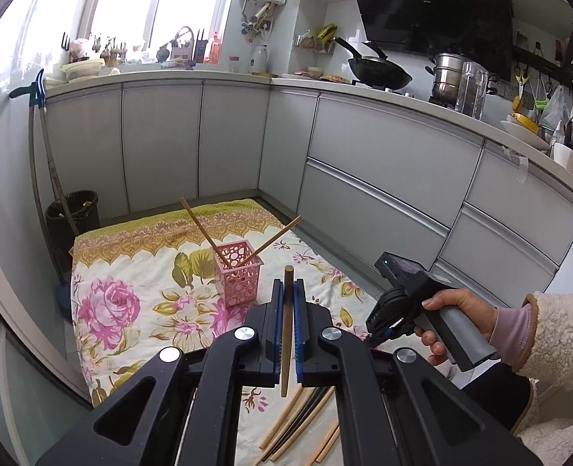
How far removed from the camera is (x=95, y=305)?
35.2cm

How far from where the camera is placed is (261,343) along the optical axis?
7.9 cm

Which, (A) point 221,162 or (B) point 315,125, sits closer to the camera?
(B) point 315,125

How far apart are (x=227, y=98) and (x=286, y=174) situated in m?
0.531

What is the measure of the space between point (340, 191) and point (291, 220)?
0.452 meters

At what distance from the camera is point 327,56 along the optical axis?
1429 mm

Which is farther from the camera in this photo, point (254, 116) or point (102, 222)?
point (254, 116)

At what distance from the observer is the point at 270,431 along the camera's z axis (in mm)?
253

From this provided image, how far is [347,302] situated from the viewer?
1.634 ft

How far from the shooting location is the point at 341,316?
1.518 ft

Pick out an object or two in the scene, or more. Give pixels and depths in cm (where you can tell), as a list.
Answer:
- chopstick (286, 335)
- pink holder (237, 273): 40.8 cm

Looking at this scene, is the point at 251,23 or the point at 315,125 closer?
the point at 315,125

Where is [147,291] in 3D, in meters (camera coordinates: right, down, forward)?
(-0.289, 0.121, 0.428)

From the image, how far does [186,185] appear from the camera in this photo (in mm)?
1217

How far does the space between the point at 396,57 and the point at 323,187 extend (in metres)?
0.980

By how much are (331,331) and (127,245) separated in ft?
1.973

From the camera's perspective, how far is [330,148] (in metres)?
1.009

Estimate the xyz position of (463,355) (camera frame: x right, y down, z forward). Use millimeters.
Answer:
(184, 129, 175)
